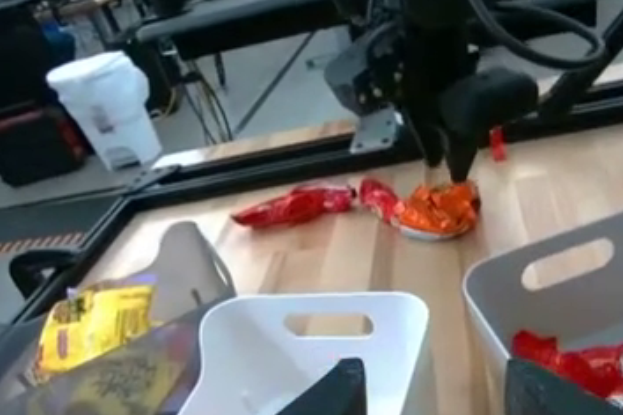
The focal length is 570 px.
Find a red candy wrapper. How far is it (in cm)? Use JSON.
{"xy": [312, 201], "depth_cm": 57.0}
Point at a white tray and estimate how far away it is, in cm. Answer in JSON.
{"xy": [264, 363], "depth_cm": 35.7}
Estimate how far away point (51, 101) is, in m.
3.619
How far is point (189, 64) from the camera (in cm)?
105.1
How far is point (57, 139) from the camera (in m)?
3.527
